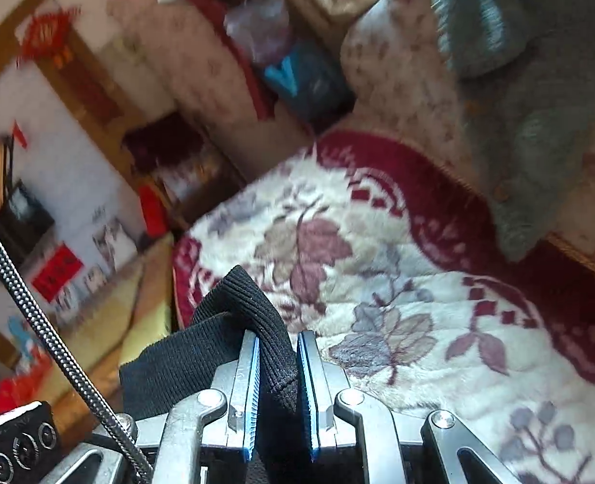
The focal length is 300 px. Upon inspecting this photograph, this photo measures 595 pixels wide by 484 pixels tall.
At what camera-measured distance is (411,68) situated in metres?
0.447

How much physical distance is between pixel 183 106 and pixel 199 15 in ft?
1.572

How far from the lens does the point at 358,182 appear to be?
0.476m

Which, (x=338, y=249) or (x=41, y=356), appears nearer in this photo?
(x=338, y=249)

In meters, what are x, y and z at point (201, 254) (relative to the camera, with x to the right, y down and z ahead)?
(-0.177, 0.022, 0.532)

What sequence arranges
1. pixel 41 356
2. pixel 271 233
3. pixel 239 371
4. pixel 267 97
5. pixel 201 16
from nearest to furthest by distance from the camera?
pixel 239 371
pixel 271 233
pixel 267 97
pixel 201 16
pixel 41 356

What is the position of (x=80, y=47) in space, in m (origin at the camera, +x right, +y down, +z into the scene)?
(-1.265, -1.237, 1.160)

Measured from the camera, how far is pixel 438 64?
389 millimetres

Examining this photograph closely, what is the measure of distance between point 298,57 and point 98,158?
1.371m

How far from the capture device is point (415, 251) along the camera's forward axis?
0.406m

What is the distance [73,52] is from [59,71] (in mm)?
150

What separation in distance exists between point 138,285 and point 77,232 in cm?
97.8

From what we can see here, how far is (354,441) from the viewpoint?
6.2 cm

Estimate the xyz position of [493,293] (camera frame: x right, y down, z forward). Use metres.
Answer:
(0.241, 0.057, 0.304)

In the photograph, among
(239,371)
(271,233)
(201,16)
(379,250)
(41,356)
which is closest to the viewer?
(239,371)

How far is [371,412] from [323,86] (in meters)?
0.908

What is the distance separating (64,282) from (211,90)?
1.572m

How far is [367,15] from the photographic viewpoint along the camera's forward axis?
517mm

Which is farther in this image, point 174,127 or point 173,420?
point 174,127

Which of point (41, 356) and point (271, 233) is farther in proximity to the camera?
point (41, 356)

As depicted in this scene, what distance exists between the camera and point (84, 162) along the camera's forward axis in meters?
1.410

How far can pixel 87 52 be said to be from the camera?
1.190m

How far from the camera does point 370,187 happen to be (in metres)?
0.461
